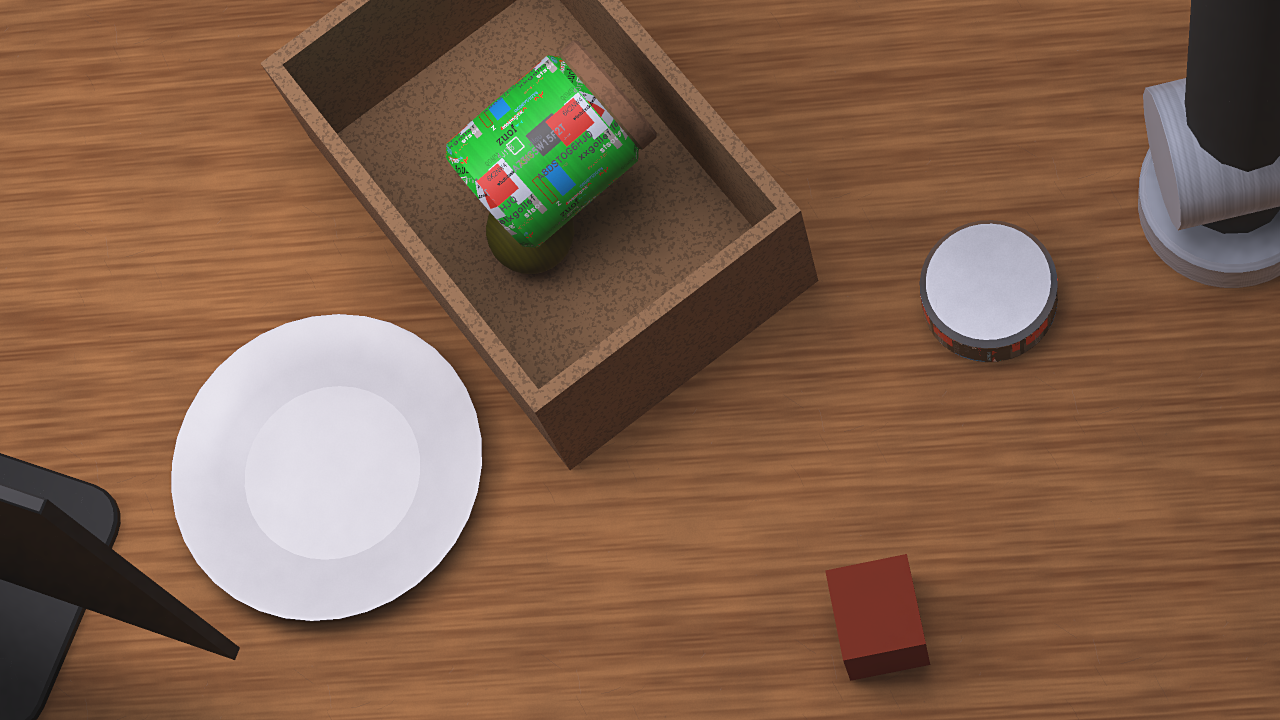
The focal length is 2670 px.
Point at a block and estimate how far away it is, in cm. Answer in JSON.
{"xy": [877, 617], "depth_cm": 157.3}
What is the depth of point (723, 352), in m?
1.700
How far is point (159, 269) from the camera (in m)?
1.781
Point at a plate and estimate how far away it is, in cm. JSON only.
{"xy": [326, 467], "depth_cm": 171.2}
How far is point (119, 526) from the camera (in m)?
1.722
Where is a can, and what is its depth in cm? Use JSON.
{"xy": [989, 291], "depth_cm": 165.1}
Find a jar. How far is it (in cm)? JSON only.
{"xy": [549, 145], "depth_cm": 160.5}
